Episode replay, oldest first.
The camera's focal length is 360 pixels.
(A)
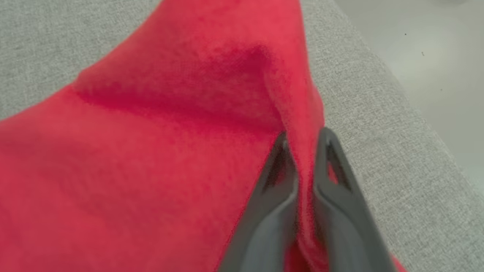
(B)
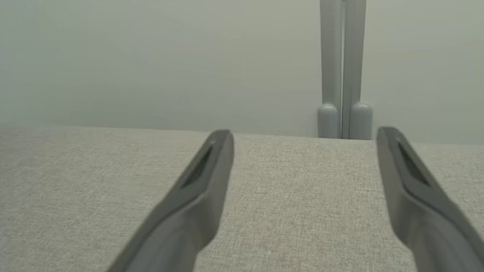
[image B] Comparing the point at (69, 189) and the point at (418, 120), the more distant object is the point at (418, 120).
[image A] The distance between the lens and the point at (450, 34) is 72.4 centimeters.
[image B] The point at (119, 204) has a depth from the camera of 31.9 centimeters.
